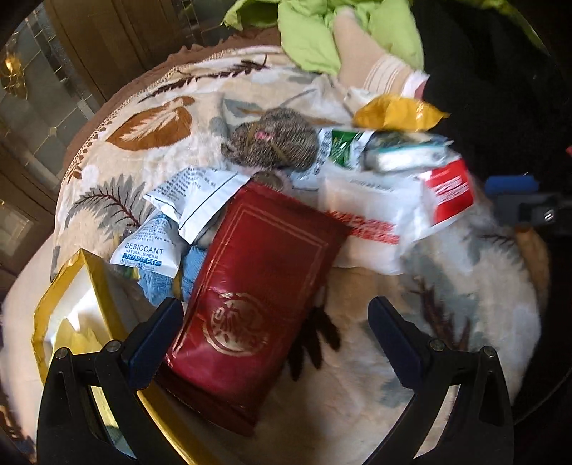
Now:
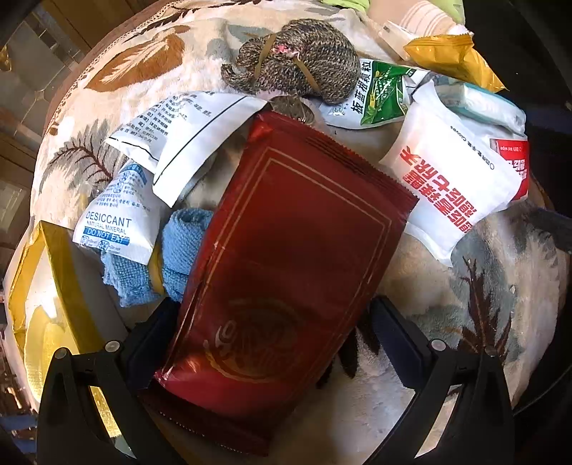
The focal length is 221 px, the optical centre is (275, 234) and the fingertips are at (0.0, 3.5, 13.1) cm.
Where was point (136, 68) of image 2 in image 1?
[153, 134]
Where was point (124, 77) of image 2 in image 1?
[143, 140]
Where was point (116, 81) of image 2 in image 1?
[135, 142]
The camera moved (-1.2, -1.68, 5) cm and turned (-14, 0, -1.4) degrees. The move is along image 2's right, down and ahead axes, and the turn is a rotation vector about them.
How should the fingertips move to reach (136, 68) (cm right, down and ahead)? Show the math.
Same point in image 1: (153, 134)
Lens distortion: too large to triangulate
Depth ≈ 13.6 cm
Right of the camera ≈ -13.6 cm
Down from the camera ≈ -16.2 cm
From the fingertips = (right, down, depth) − fingertips = (-13.6, -16.2, 13.6) − (0.0, 3.5, 13.1) = (-13.6, -19.7, 0.5) cm
Between the fingers? no
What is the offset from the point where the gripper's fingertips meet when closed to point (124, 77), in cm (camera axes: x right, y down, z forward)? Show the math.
Same point in image 1: (143, 140)
Lens distortion: too large to triangulate
Depth ≈ 13.8 cm
Right of the camera ≈ -15.1 cm
Down from the camera ≈ -15.8 cm
From the fingertips = (right, down, depth) − fingertips = (-15.1, -15.8, 13.8) − (0.0, 3.5, 13.1) = (-15.1, -19.3, 0.7) cm
Between the fingers? no
